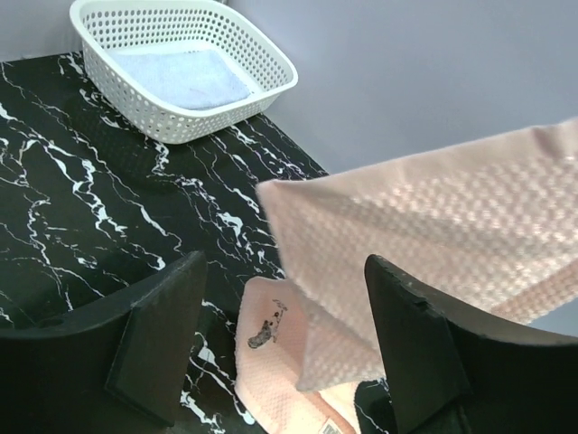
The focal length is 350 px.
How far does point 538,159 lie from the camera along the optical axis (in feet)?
0.496

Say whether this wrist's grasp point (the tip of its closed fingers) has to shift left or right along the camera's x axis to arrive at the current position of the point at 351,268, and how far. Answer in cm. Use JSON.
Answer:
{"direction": "right", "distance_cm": 3.4}

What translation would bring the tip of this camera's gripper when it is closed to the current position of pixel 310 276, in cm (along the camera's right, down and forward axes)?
(1.3, 1.1, 4.3)

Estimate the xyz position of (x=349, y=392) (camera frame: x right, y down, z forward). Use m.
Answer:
(0.072, 0.210, 0.427)

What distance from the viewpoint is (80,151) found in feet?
1.437

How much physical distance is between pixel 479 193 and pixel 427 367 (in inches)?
3.98

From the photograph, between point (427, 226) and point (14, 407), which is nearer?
point (14, 407)

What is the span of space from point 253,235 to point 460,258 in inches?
14.22

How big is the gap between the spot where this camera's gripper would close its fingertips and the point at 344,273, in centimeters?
4.9

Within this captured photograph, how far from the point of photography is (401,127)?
2.150 feet

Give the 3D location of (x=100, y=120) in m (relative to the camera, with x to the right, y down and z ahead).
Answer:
(-0.260, -0.137, 0.480)

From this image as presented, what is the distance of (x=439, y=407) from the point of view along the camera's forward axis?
0.081 m

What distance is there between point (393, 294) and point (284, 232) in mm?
81

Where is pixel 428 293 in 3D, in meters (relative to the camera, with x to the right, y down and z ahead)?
(0.041, 0.021, 0.103)

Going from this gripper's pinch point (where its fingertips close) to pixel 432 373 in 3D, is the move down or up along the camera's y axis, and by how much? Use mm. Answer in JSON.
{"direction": "down", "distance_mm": 18}

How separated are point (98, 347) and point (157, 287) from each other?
0.112 ft

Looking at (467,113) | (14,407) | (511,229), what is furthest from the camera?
(467,113)

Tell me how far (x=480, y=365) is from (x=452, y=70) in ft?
2.044

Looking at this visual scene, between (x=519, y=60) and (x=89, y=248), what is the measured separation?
2.108 feet

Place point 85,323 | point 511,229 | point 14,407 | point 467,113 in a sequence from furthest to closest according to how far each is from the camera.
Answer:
1. point 467,113
2. point 511,229
3. point 85,323
4. point 14,407

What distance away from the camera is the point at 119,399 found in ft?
0.254

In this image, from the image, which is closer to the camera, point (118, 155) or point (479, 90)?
point (118, 155)

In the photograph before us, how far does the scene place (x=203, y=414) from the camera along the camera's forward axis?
0.346 m

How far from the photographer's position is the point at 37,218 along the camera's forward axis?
1.203ft

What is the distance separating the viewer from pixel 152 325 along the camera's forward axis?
0.094m

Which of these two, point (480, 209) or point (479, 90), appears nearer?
point (480, 209)

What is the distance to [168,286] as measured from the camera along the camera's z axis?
0.106m
